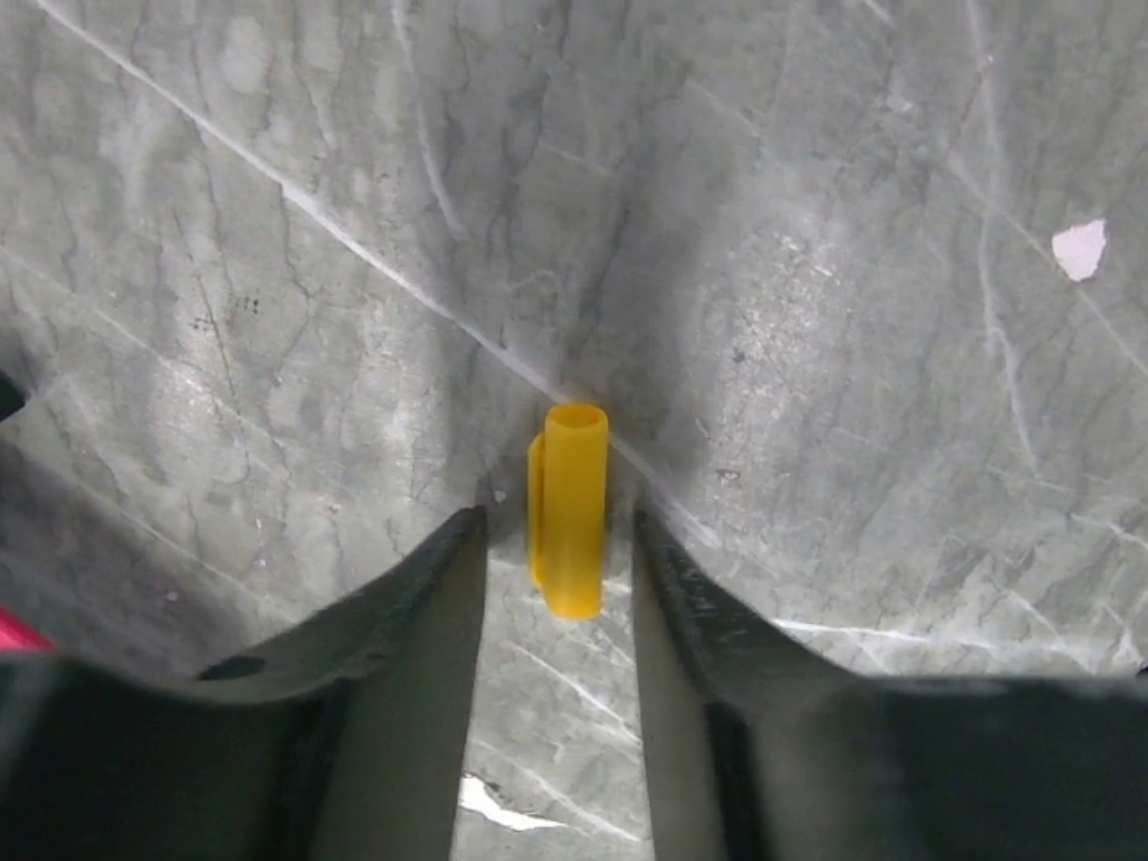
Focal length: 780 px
From the image, the width of the yellow marker cap at pixel 569,449 is estimated at 0.6 inches.
